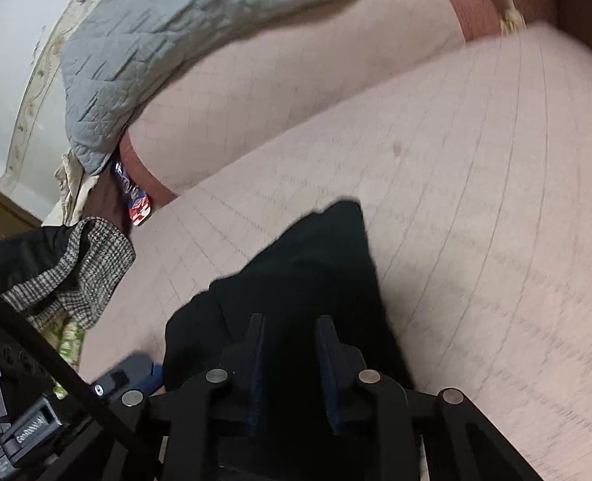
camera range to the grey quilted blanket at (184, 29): 298 mm.
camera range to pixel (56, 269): 456 mm.
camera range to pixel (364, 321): 169 mm.
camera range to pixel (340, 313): 166 mm.
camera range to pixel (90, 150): 473 mm.
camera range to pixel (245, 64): 357 mm.
